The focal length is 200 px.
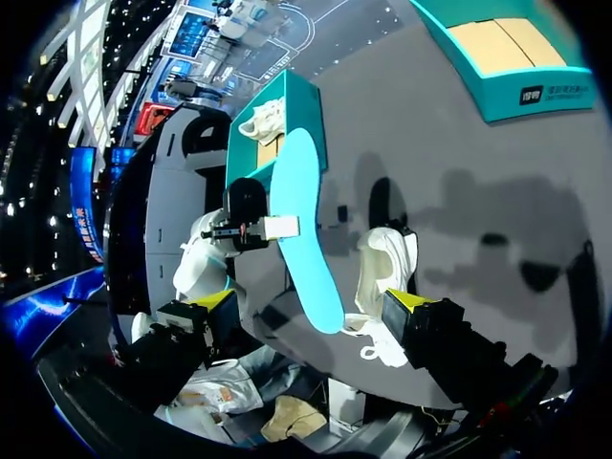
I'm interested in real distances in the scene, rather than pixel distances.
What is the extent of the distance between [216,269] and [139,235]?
7.697 ft

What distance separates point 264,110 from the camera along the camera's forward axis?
58.7cm

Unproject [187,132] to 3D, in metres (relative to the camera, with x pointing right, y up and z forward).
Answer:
(-1.727, 1.238, 2.286)

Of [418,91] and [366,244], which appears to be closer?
[366,244]

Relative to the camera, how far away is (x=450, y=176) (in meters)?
0.307

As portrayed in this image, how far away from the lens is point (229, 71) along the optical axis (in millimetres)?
4043

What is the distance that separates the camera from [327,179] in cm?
53.2

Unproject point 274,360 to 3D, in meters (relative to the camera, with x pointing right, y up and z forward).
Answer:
(-0.244, -0.962, 1.131)

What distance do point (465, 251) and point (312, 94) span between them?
574 mm

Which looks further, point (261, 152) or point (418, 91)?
point (261, 152)

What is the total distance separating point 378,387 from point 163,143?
304.5 cm

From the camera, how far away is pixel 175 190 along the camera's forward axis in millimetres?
2139

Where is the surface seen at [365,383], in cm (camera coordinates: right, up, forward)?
(14.5, -43.1, 39.0)

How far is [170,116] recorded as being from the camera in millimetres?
2094

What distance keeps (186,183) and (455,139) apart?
9.017 feet

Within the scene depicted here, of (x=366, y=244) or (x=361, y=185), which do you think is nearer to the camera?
(x=366, y=244)

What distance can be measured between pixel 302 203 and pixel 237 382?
129.5 cm

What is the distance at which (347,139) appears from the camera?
48.6cm

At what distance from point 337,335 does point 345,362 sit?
8.9 cm

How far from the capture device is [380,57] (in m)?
0.400

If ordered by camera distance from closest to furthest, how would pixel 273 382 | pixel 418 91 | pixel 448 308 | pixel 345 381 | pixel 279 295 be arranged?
pixel 448 308 → pixel 418 91 → pixel 345 381 → pixel 279 295 → pixel 273 382

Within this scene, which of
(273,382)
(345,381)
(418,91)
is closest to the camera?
(418,91)

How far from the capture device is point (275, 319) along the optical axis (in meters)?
0.678
